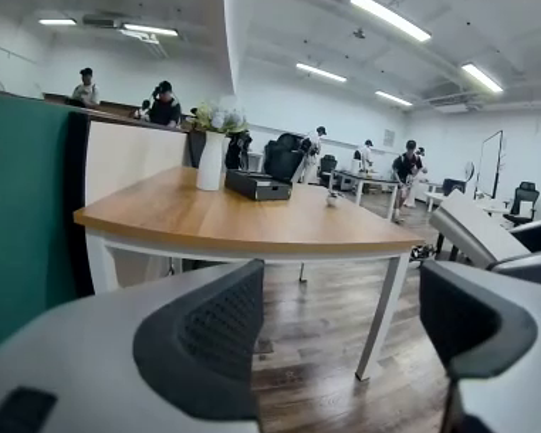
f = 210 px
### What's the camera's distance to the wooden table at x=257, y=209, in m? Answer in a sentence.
The wooden table at x=257, y=209 appears at a camera distance of 0.784 m.

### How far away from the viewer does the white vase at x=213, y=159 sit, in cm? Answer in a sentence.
The z-distance from the camera to the white vase at x=213, y=159 is 89.1 cm.

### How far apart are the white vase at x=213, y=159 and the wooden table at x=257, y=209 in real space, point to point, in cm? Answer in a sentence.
The wooden table at x=257, y=209 lies at a distance from the white vase at x=213, y=159 of about 29.7 cm.

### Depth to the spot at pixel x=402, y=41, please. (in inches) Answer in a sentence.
The distance between the lens and the spot at pixel x=402, y=41 is 99.2 in.

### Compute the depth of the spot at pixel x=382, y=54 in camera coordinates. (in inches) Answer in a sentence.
Along the camera's viewing axis, the spot at pixel x=382, y=54 is 127.3 in out.

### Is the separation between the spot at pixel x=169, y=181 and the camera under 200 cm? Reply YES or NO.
YES

